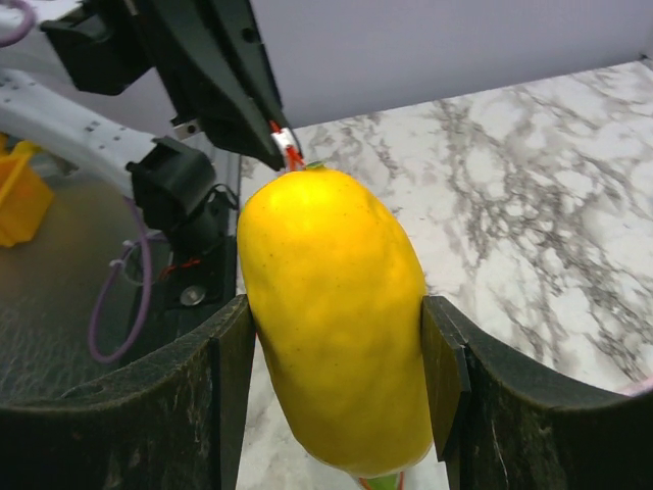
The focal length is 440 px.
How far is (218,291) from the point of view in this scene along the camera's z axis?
53.5 cm

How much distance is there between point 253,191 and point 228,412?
0.58 m

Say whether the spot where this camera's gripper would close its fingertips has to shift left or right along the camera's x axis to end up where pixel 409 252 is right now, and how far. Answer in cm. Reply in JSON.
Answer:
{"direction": "right", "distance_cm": 2.2}

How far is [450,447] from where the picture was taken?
99 mm

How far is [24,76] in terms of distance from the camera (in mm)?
511

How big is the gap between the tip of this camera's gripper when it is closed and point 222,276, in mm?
422

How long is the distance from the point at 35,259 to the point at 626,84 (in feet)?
3.09

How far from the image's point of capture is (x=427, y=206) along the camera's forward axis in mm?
577

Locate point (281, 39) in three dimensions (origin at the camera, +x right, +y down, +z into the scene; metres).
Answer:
(-0.069, -0.319, 0.694)

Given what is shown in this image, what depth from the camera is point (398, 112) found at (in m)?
0.74

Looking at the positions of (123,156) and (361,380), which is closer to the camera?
(361,380)

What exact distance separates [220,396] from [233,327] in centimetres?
1.9

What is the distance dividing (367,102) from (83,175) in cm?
49.9

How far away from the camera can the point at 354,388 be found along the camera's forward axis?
0.13 metres

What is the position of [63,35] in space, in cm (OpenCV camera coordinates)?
(-16.7, -13.4, 29.4)

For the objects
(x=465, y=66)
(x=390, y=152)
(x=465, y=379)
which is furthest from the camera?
(x=465, y=66)

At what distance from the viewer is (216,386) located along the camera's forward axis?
0.10 meters

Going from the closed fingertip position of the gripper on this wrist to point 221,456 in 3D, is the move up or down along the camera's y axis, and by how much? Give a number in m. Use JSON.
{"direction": "down", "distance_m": 0.029}

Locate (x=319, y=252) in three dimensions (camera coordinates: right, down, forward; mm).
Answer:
(-2, 2, 125)

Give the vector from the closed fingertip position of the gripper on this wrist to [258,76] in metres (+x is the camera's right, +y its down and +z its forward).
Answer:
(-0.045, -0.119, 0.115)

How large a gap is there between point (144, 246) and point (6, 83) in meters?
0.23

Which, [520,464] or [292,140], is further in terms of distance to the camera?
[292,140]

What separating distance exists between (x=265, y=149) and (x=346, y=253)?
0.15 meters

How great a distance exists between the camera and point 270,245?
12.7cm

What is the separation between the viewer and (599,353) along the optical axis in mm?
399

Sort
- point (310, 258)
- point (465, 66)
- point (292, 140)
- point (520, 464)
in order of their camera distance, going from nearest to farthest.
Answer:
point (520, 464) → point (310, 258) → point (292, 140) → point (465, 66)

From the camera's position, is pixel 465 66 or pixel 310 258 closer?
pixel 310 258
